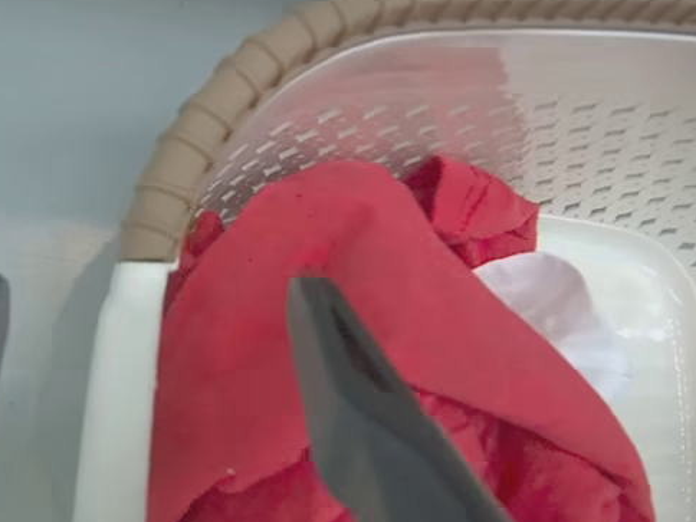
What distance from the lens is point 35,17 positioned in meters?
0.26

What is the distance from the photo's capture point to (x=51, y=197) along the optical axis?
24.7 cm

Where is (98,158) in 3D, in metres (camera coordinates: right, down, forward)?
(-0.093, -0.039, 0.256)

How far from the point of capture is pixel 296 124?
17.4 cm

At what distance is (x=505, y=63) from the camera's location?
0.612ft

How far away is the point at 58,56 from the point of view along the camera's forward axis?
257 mm

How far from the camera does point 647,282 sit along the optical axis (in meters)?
0.33

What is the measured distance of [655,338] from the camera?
1.080 ft

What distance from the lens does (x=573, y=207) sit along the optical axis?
0.29 m

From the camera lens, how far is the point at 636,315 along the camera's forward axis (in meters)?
0.33
